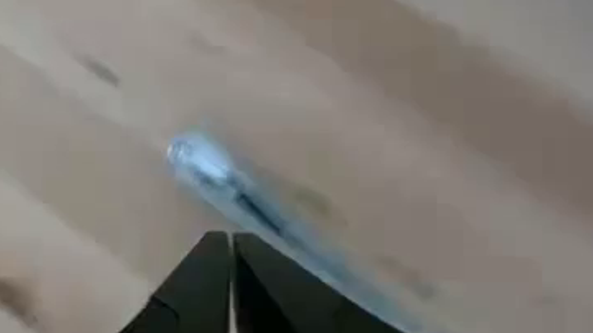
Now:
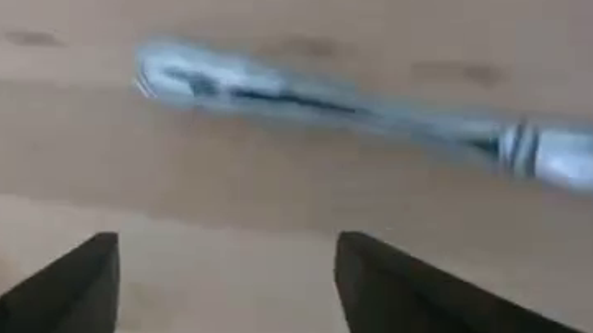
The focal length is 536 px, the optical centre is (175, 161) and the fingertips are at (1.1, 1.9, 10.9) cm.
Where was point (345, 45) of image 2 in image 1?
[334, 205]
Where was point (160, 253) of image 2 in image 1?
[87, 273]
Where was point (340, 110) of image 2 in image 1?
[295, 246]
